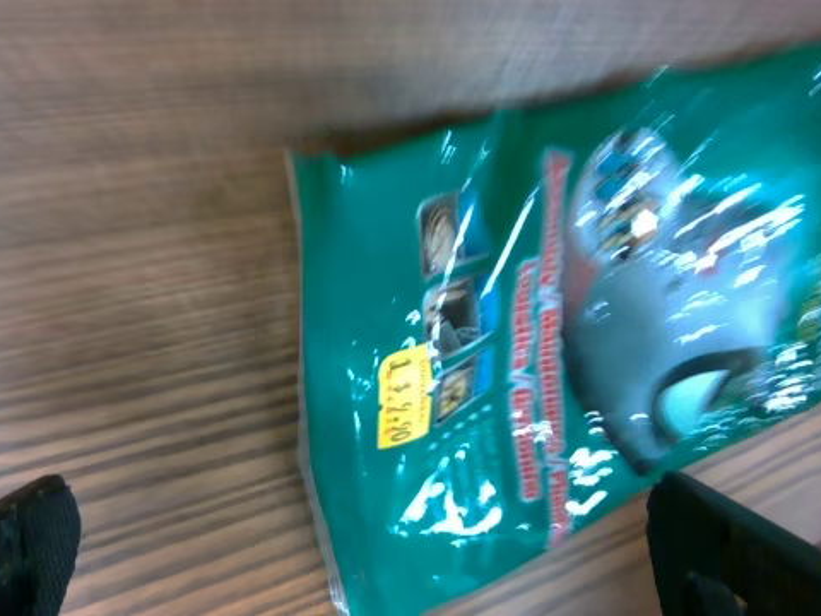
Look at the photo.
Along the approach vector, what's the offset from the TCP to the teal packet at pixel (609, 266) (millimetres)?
58mm.
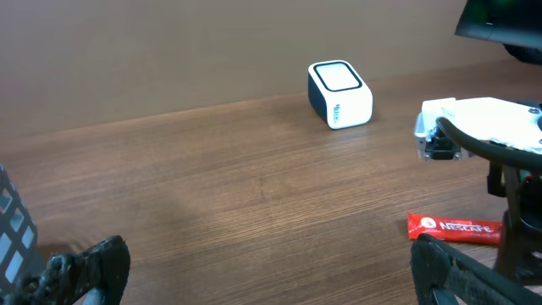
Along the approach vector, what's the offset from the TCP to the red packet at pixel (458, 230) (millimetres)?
152mm.
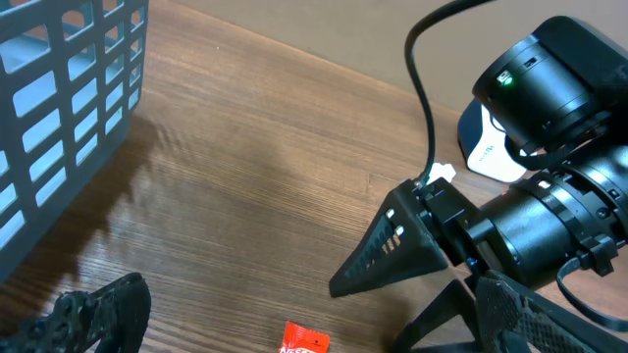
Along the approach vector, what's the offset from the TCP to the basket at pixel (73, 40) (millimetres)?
102mm.
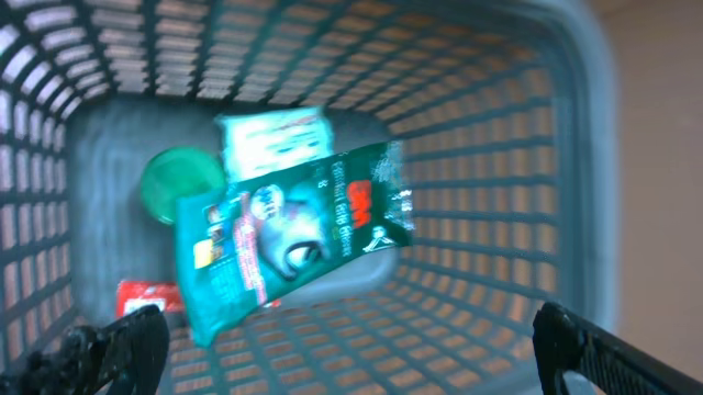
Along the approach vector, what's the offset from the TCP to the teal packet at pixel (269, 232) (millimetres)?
217mm.
